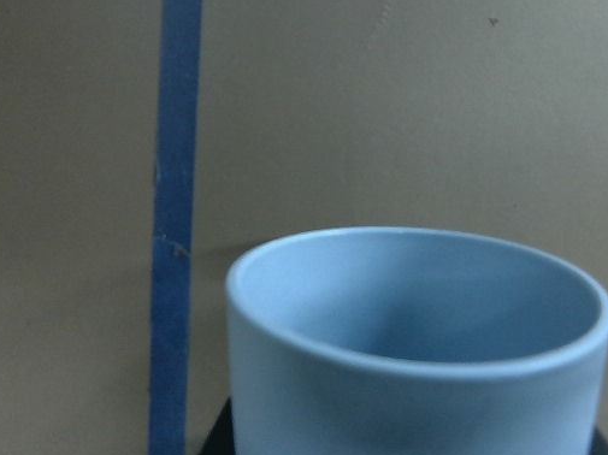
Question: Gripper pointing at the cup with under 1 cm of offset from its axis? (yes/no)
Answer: no

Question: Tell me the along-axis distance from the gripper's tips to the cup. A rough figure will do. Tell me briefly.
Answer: That'd be 1 cm.

